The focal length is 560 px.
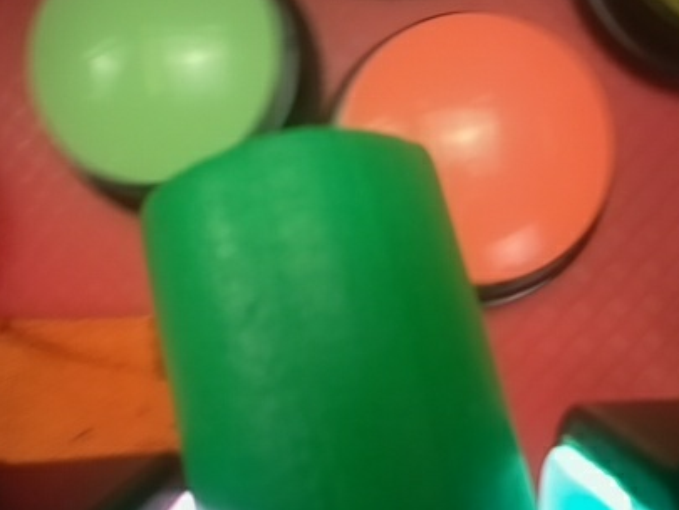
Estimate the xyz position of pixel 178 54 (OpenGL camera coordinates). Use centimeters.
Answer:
(-4.3, 5.3, -15.2)

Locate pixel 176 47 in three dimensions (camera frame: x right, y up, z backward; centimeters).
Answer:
(-4.3, 5.5, -15.2)

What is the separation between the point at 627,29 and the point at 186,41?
0.418ft

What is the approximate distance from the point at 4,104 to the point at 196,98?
3.55 inches

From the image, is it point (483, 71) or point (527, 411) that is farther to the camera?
point (527, 411)

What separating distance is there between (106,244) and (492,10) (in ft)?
0.486

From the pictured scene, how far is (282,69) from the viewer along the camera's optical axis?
0.154m

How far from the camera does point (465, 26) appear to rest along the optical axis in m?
0.144

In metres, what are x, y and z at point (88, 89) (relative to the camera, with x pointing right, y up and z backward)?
(-0.069, 0.045, -0.156)

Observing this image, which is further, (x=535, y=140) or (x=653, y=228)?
(x=653, y=228)

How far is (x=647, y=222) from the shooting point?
171 mm

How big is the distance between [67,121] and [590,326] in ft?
0.552

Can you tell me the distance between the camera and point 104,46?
155mm

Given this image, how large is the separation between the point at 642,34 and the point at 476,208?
0.078m

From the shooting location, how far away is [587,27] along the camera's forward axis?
6.84 inches

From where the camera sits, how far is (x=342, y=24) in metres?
0.182

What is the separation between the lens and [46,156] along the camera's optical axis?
0.194 meters

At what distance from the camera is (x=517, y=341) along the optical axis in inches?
6.87

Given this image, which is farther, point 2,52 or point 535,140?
point 2,52

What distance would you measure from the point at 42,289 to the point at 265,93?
0.106m

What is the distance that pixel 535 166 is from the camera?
5.51 inches
